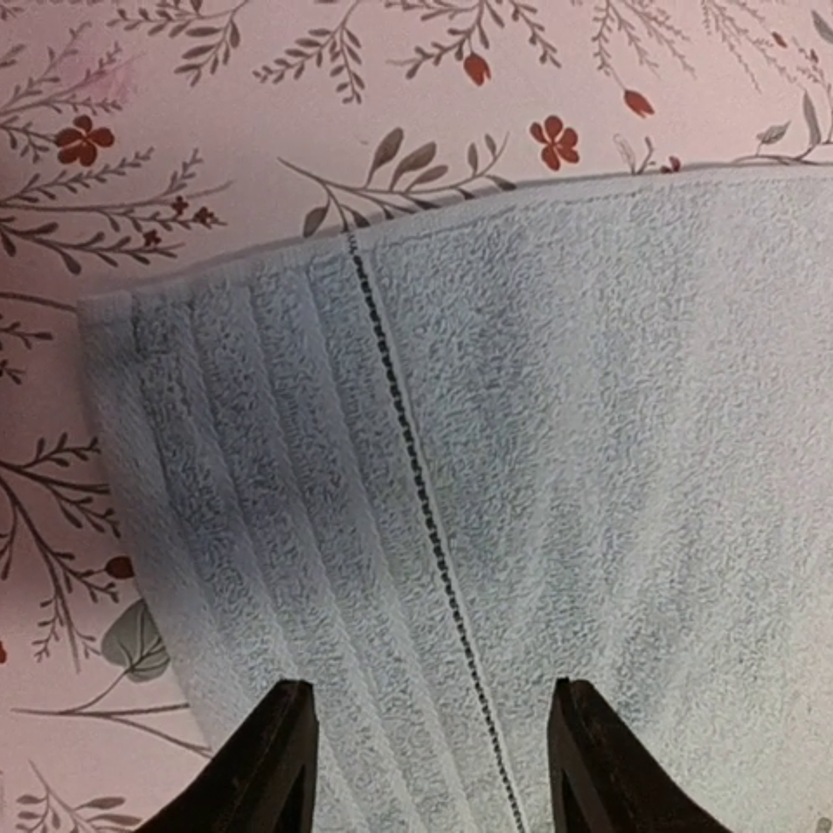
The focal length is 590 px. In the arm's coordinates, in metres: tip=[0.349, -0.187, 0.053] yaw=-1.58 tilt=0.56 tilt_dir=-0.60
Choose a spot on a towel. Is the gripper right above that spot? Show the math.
Towel: at (648, 438)
Spot straight below the gripper: (369, 621)
Error right in the picture ≈ 0.083 m
Error up in the picture ≈ 0.044 m
Picture right, in the arm's axes = (cos(yaw), sin(yaw)) = (cos(-1.58), sin(-1.58)) = (-0.009, -1.000)
Picture up, in the arm's axes = (-sin(yaw), cos(yaw)) = (1.000, -0.009)
Move = error right * picture right + error up * picture up = 0.083 * (-0.009, -1.000) + 0.044 * (1.000, -0.009) = (0.043, -0.083) m
Goal = tip + move = (0.349, -0.187) + (0.043, -0.083) = (0.392, -0.270) m
Distance to move = sqrt(0.043^2 + (-0.083)^2) = 0.093 m
Lined up (within 0.02 m)? 0.093 >= 0.02, so no
